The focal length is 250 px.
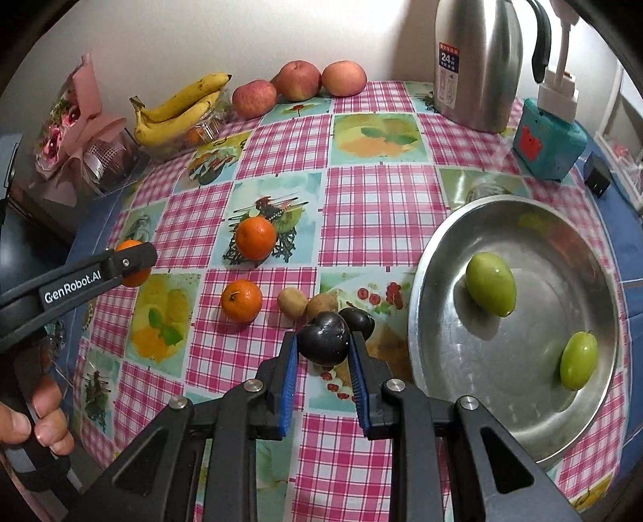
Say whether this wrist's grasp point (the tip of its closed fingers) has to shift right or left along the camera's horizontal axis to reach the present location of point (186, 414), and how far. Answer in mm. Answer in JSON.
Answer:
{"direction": "left", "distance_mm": 43}

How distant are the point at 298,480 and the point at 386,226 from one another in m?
0.233

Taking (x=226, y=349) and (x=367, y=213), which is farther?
(x=367, y=213)

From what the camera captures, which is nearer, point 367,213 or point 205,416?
point 205,416

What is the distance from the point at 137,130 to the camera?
0.311m

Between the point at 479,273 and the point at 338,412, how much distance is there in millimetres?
148

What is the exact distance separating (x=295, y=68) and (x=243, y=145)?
0.558 ft

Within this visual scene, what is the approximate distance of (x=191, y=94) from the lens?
302 mm

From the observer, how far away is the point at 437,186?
0.730 ft

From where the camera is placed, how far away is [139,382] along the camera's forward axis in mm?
209

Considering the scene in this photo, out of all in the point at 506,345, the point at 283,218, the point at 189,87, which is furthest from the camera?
the point at 189,87

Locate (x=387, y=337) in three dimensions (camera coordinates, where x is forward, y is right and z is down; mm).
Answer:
(182, 52, 47)

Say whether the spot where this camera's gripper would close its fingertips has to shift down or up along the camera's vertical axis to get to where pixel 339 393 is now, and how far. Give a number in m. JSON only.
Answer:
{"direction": "down", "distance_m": 0.053}

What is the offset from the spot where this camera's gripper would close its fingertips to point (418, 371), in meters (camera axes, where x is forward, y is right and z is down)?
(0.008, 0.060, 0.023)

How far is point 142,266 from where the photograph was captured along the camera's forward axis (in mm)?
135

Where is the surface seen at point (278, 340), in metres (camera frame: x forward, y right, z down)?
(0.199, -0.035, 0.054)

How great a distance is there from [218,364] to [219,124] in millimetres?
385

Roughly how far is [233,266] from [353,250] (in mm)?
120

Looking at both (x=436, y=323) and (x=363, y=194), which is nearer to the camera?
(x=436, y=323)

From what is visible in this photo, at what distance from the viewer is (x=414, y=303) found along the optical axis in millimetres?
155

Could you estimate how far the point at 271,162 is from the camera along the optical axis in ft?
0.939

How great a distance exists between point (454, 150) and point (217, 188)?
0.305 meters

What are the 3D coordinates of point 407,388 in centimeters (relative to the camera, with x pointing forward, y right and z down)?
(7.4, 2.9, 3.8)

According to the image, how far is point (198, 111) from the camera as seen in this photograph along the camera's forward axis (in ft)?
1.020

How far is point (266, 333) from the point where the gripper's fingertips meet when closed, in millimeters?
89

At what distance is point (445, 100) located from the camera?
24.6 cm

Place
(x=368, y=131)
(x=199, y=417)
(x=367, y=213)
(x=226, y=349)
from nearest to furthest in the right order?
(x=199, y=417), (x=226, y=349), (x=367, y=213), (x=368, y=131)
